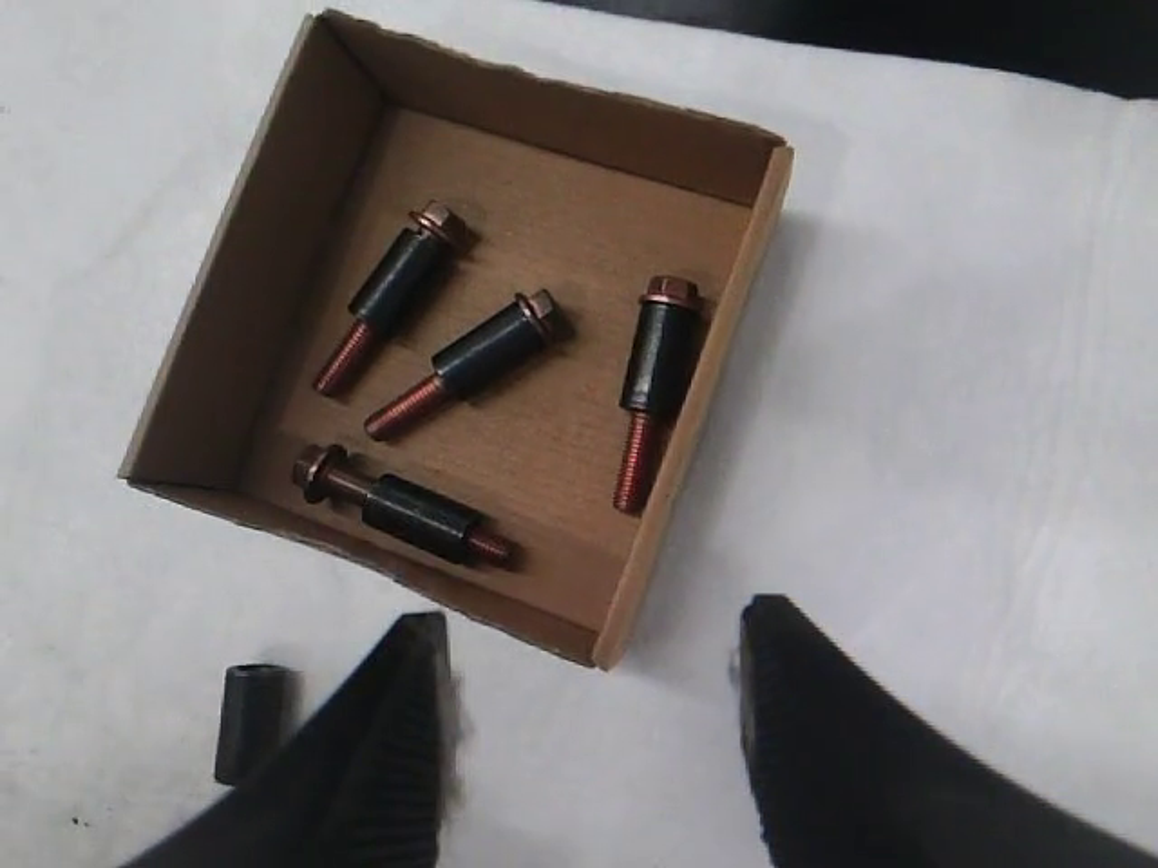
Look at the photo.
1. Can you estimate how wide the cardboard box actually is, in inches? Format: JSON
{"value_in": 5.8}
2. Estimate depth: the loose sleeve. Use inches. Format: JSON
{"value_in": 11.0}
